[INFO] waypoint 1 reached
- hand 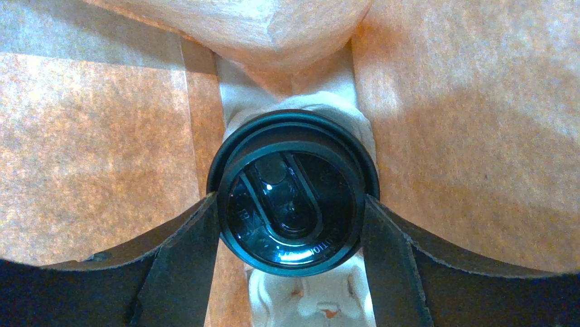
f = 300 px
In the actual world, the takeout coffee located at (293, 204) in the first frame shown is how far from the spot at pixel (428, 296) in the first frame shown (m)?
Roughly 0.078 m
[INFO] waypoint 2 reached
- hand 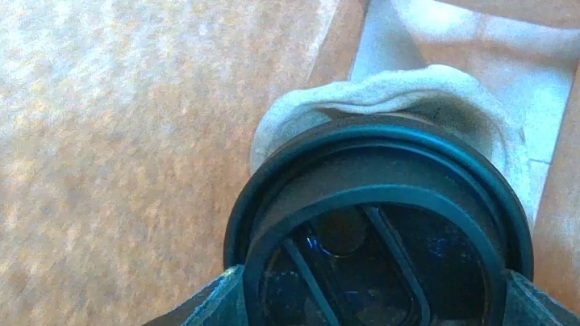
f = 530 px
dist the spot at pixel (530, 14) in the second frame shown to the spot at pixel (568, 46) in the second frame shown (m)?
Roughly 0.030 m
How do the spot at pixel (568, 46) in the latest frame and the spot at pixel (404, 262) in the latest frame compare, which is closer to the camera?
The spot at pixel (404, 262) in the latest frame
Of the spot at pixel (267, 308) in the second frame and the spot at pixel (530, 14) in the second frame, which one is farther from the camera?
The spot at pixel (530, 14) in the second frame
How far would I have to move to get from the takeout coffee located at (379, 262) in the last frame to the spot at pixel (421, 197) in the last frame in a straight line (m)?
Roughly 0.026 m
